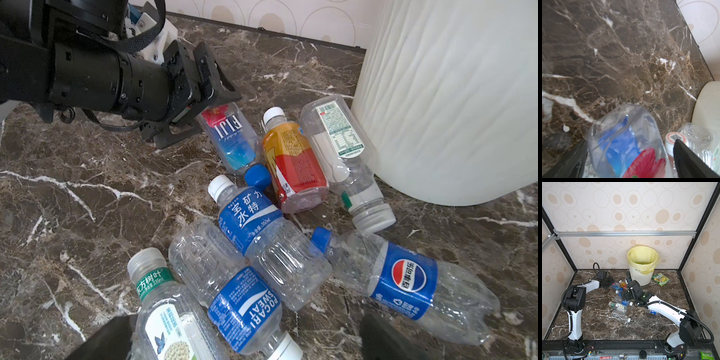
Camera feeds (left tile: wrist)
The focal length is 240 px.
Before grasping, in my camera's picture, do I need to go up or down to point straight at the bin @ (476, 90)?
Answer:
up
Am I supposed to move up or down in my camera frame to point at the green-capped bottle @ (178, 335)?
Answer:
down
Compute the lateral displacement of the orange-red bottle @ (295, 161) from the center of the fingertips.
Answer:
right: 2.4 in
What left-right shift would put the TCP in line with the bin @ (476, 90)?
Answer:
right: 6.3 in
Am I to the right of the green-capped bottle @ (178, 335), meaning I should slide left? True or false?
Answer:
true
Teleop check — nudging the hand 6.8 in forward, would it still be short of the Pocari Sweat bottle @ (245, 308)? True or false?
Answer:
false
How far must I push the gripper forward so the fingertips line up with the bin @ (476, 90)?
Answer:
about 4.4 in
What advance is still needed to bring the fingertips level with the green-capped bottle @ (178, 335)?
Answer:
about 3.0 in
